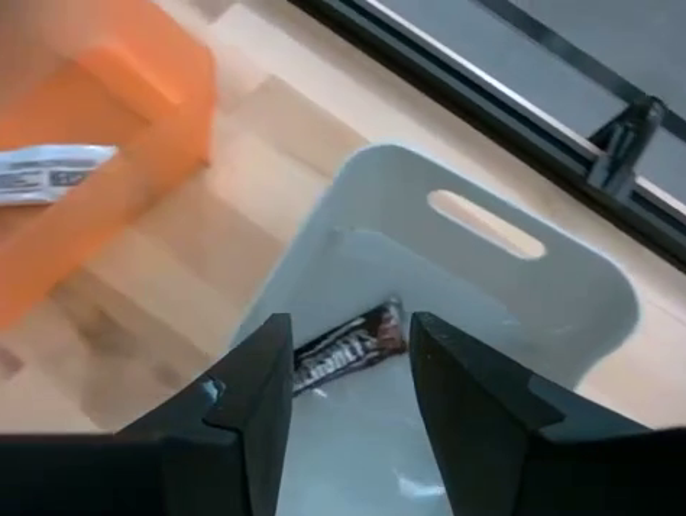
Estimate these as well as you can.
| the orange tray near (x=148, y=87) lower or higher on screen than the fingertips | higher |
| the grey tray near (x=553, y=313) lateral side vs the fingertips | right |
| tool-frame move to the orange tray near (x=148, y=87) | 11.7 cm to the left, 5.2 cm up and 21.2 cm forward |
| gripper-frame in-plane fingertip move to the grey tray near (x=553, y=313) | 10.1 cm to the right and 4.8 cm down |
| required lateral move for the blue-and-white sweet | left |
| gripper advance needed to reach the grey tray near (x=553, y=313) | 10.5 cm |
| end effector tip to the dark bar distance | 13.1 cm |
